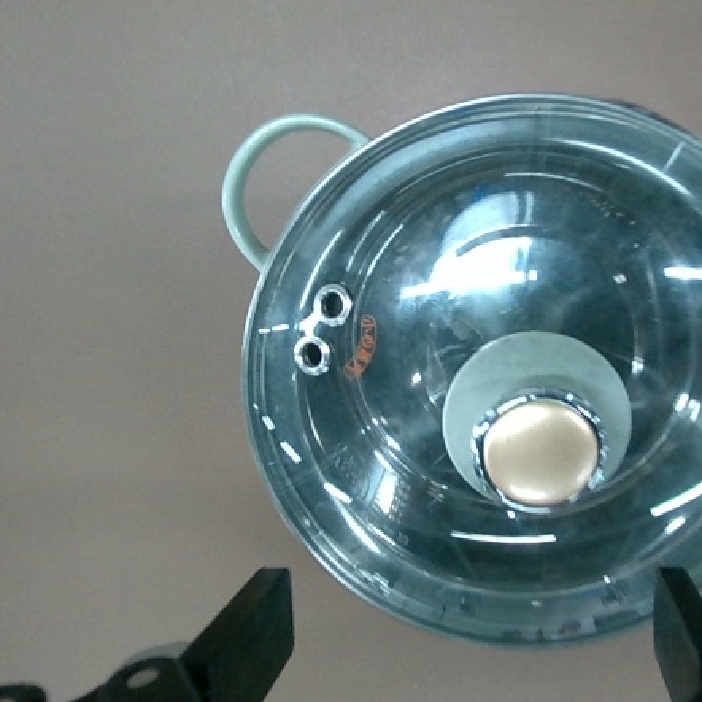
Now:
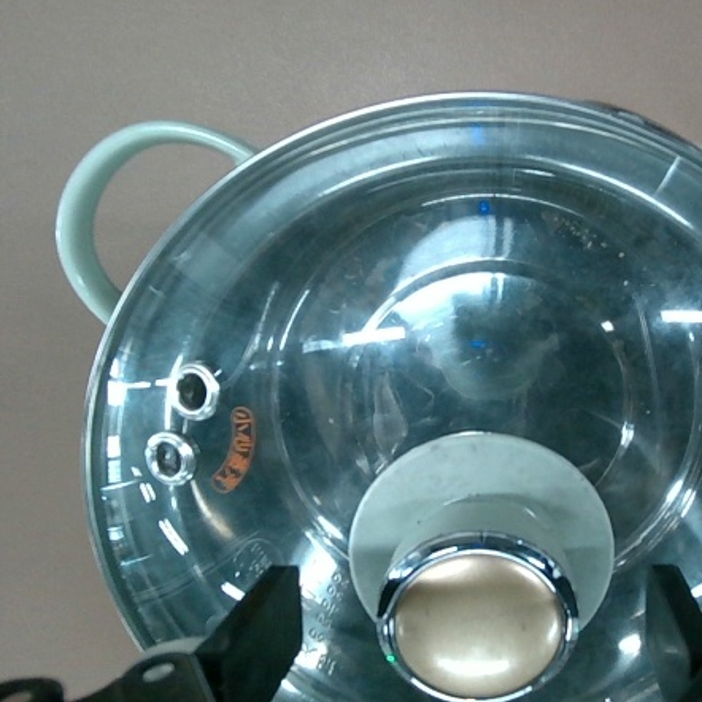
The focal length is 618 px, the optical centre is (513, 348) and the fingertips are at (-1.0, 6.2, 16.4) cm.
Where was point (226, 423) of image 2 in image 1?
[355, 328]
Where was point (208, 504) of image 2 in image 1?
[338, 390]
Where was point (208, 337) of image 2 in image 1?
[338, 268]
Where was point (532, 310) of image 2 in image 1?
[563, 265]
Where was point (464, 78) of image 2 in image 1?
[504, 80]
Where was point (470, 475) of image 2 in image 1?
[531, 361]
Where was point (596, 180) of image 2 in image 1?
[617, 158]
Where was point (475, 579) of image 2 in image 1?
[539, 420]
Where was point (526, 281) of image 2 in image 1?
[557, 243]
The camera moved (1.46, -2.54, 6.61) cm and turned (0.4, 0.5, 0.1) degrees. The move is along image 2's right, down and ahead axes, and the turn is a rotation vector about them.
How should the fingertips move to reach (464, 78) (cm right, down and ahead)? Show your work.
Match in image 1: (504, 80)
Lens distortion: small
With the camera's turn undone = (504, 80) rotated by (-0.4, -0.5, -0.1) degrees = (498, 85)
Shift in x = 498 - 464 = 34 px
Pixels from centre = 498 - 513 = -15 px
Depth = (focal length · move right - pixels from centre · move ahead) / shift = (618 · 1.46 - (-15) · 6.61) / 34 = (902.28 - (-99.15)) / 34 = 1001.43 / 34 = 29.5 cm
Right of the camera = (x - centre x) · depth / focal length = (464 - 513) · 29.5 / 618 = -2.3 cm
Down from the camera = (y - centre y) · depth / focal length = (78 - 348) · 29.5 / 618 = -12.9 cm
Offset = (right, down, depth) - fingertips = (-2.3, -12.9, 29.5) - (-1.0, 6.2, 16.4) = (-1.3, -19.1, 13.1) cm
Between the fingers? no
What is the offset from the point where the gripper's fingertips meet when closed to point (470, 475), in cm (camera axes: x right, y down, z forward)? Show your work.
Match in image 1: (531, 361)
Lens distortion: small
With the camera's turn undone = (531, 361) rotated by (-0.4, -0.5, -0.1) degrees = (526, 365)
Shift in y = 365 - 475 = -110 px
Pixels from centre = 365 - 348 = 17 px
Depth = (focal length · move down - pixels from centre · move ahead) / shift = (618 · (-2.54) - 17 · 6.61) / (-110) = (-1569.72 - 112.37) / (-110) = -1682.09 / (-110) = 15.3 cm
Right of the camera = (x - centre x) · depth / focal length = (470 - 513) · 15.3 / 618 = -1.1 cm
Down from the camera = (y - centre y) · depth / focal length = (475 - 348) · 15.3 / 618 = 3.1 cm
Offset = (right, down, depth) - fingertips = (-1.1, 3.1, 15.3) - (-1.0, 6.2, 16.4) = (-0.1, -3.1, -1.1) cm
Between the fingers? no
